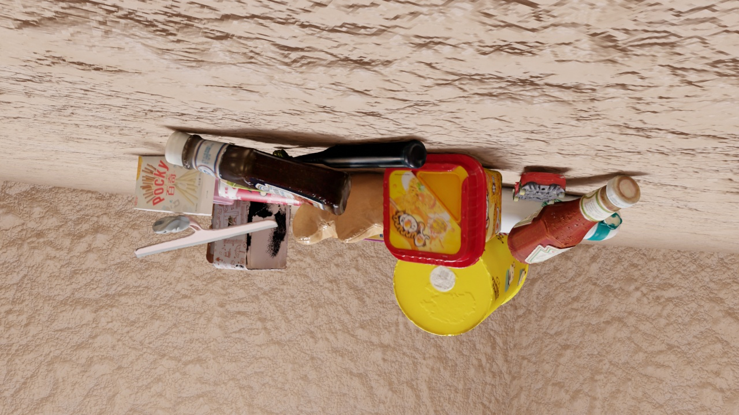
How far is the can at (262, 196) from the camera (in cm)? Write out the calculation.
Endpoints: (216, 184), (300, 205)
True size ≈ 13.6 cm
Apparent size = sqrt((300 - 216)^2 + (205 - 184)^2) = 87 px
Focal length ≈ 530 px
Distance from the camera = focal length * true size / apparent size = 530 * 13.6 / 87 = 82.9 cm
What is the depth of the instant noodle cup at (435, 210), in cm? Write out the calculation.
Endpoints: (383, 210), (501, 210)
True size ≈ 12.9 cm
Apparent size = 501 - 383 = 118 px
Distance from the camera = focal length * true size / apparent size = 530 * 12.9 / 118 = 57.9 cm
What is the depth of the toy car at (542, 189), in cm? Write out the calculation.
Endpoints: (514, 185), (565, 189)
True size ≈ 5.9 cm
Apparent size = sqrt((565 - 514)^2 + (189 - 185)^2) = 51 px
Distance from the camera = focal length * true size / apparent size = 530 * 5.9 / 51 = 61.3 cm
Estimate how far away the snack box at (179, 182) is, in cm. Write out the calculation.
Endpoints: (135, 185), (214, 185)
True size ≈ 12.0 cm
Apparent size = 214 - 135 = 79 px
Distance from the camera = focal length * true size / apparent size = 530 * 12.0 / 79 = 80.5 cm
